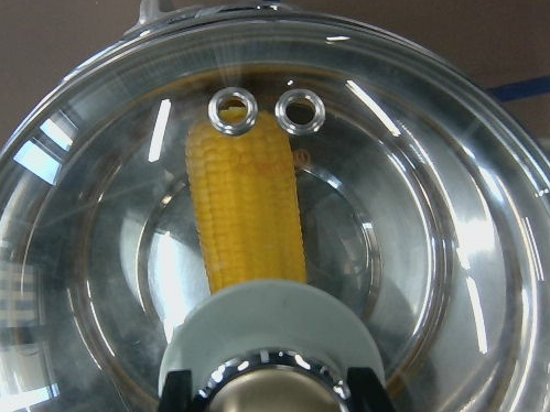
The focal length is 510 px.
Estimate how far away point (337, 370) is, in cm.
14.3
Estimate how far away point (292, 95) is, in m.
0.210
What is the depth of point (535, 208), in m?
0.189
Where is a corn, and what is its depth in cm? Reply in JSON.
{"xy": [241, 175], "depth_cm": 21.9}
